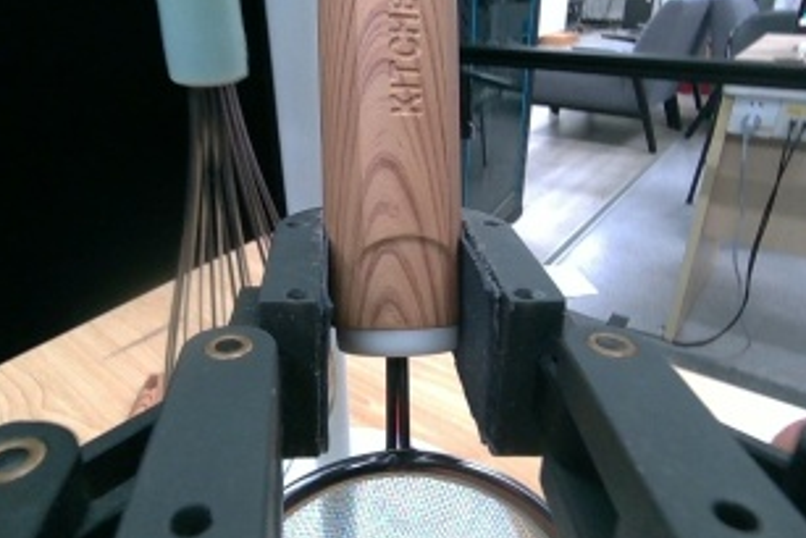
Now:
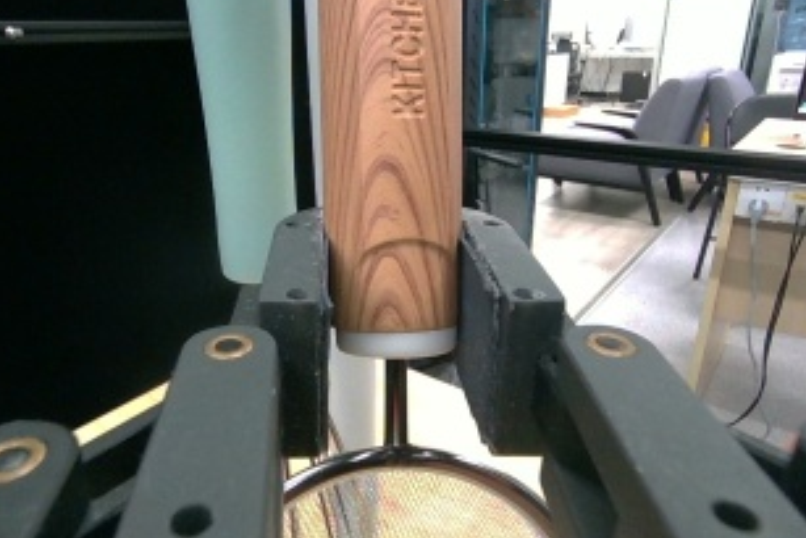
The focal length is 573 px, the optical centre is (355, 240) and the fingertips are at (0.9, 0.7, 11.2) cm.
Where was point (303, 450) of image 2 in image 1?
[208, 117]
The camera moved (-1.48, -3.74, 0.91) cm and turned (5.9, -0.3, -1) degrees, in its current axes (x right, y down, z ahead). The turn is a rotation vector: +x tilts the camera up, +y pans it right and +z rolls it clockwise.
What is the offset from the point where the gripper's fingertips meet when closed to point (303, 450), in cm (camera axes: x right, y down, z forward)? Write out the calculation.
Match in image 1: (208, 117)
Lens distortion: small
Without the rotation = (208, 117) rotated by (-5.9, 0.3, 1) degrees = (215, 175)
Shift in y = 175 − 450 = -275 px
Pixels from centre = 175 − 240 = -65 px
Depth = (focal length × move down − pixels from centre × move ahead) ÷ shift = (573 × (-3.74) − (-65) × 0.91) ÷ (-275) = (-2143.02 − (-59.15)) ÷ (-275) = -2083.87 ÷ (-275) = 7.6 cm
Right of the camera = (x − centre x) × depth ÷ focal length = (303 − 355) × 7.6 ÷ 573 = -0.7 cm
Down from the camera = (y − centre y) × depth ÷ focal length = (450 − 240) × 7.6 ÷ 573 = 2.8 cm
Offset = (right, down, depth) − fingertips = (-0.7, 2.8, 7.6) − (0.9, 0.7, 11.2) = (-1.6, 2.1, -3.6) cm
Is that point where the fingertips would close? maybe
